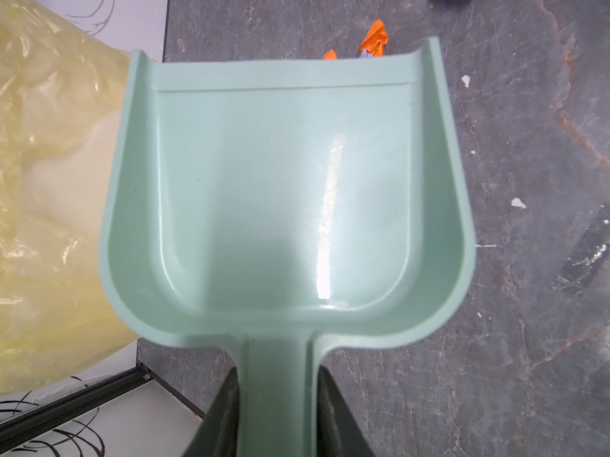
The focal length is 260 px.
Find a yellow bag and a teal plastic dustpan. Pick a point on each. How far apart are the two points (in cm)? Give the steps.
Yellow bag: pixel (39, 84), depth ≈ 12.5 cm
Teal plastic dustpan: pixel (288, 240), depth ≈ 12.0 cm
Difference in the image plane ≈ 14.2 cm
Depth difference = 12.5 - 12.0 = 0.5 cm
Distance = √(difference in the image plane² + depth difference²) = √(14.2² + 0.5²) = 14.2 cm
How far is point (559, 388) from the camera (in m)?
0.207
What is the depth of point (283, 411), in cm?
7.8
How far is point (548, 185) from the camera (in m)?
0.212
